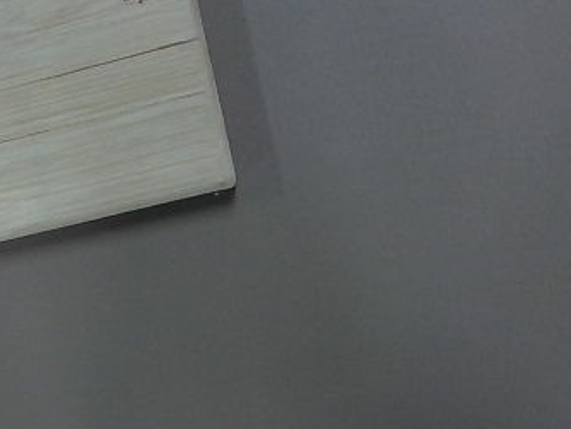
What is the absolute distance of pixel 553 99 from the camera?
331 millimetres

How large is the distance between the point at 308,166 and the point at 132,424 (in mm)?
139

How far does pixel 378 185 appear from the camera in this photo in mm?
340

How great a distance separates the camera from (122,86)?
13.21 inches

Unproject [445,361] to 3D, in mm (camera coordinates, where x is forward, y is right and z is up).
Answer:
(340, 66, -60)

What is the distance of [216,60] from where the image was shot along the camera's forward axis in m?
0.35

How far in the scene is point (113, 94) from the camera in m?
0.34

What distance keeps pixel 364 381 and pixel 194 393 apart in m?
0.07

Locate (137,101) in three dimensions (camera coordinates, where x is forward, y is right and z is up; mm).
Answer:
(335, -64, 49)

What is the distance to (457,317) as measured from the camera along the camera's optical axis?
0.34 m

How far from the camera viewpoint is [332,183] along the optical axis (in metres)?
0.34

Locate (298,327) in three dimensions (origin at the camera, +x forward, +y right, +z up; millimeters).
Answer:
(346, 5, -48)

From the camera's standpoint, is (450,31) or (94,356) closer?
(450,31)

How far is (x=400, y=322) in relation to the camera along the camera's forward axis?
0.34 meters

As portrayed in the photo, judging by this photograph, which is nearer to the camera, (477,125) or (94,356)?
(477,125)

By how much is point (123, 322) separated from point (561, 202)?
194 millimetres

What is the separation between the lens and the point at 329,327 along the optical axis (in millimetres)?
345

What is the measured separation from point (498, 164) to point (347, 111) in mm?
66

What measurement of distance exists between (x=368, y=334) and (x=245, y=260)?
0.06 metres

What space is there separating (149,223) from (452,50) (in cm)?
15.1
